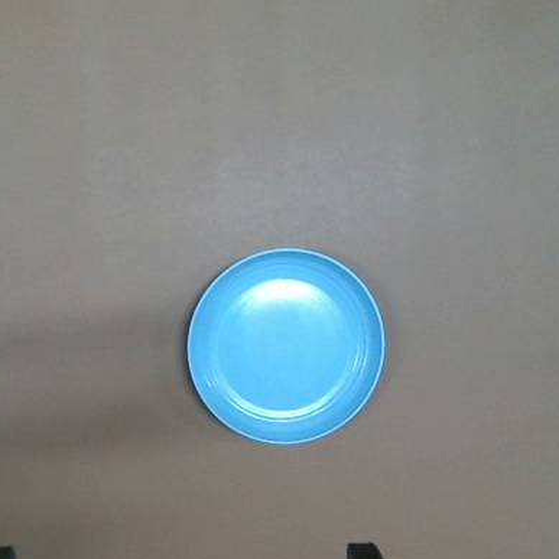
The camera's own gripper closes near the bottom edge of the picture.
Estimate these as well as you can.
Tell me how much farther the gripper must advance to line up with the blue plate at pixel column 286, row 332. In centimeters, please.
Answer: 41.2
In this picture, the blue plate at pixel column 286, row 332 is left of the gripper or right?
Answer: right
